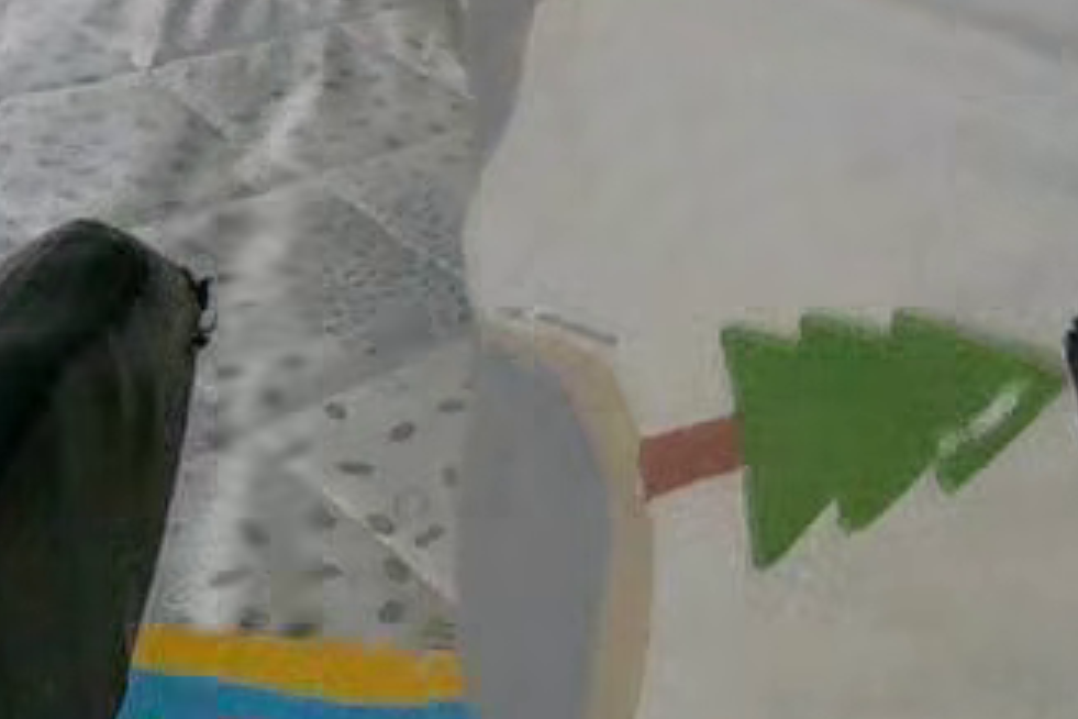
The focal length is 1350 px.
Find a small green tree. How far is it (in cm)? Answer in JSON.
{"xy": [881, 420], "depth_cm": 18.2}
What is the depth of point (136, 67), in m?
0.535
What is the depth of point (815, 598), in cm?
17.0
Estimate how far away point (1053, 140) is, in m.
0.204
